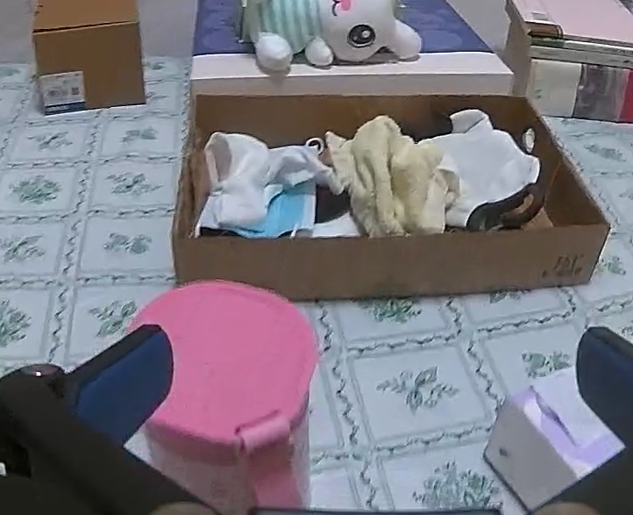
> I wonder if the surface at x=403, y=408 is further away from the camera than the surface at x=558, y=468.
Yes.
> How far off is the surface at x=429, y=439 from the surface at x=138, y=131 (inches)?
17.4 in.
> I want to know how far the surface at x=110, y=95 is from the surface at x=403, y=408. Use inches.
19.0 in.
